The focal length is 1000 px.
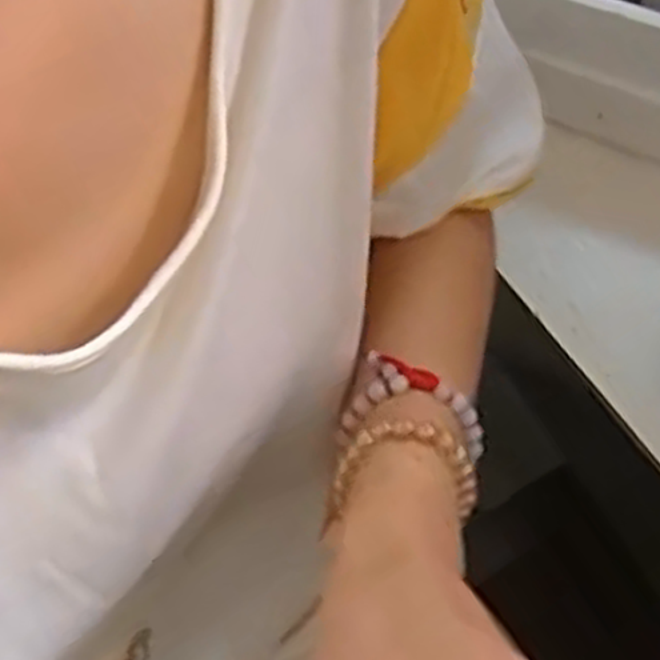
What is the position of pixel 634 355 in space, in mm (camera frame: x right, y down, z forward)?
(162, 14, 522)

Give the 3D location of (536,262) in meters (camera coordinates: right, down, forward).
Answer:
(0.115, -0.038, 0.547)

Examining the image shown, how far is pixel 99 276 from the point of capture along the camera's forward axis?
0.249 meters

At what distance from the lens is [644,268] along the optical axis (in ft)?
1.793

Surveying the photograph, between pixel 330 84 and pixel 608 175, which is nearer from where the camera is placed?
pixel 330 84

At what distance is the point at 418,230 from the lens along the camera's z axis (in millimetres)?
415

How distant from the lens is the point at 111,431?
30.2cm

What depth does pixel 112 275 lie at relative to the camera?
25.1 cm

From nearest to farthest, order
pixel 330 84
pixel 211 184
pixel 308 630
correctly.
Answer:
pixel 211 184
pixel 330 84
pixel 308 630

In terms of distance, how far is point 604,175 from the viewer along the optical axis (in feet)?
1.882

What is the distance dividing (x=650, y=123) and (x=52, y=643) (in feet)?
1.368

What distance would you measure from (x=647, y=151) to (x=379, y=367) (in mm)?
277

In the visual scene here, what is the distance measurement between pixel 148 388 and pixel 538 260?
304 millimetres

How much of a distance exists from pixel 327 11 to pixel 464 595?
0.178 m

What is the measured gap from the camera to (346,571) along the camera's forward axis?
30.8cm

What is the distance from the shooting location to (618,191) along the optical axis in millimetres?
569

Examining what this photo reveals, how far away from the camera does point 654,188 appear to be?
0.566 meters

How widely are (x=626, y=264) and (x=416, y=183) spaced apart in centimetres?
20.1

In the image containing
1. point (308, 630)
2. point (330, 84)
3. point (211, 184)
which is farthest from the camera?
point (308, 630)

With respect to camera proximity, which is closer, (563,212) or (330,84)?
(330,84)

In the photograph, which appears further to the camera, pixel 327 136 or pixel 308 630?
pixel 308 630

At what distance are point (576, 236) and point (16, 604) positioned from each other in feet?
1.171

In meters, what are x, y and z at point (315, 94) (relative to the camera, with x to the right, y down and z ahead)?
(-0.004, -0.069, 0.289)
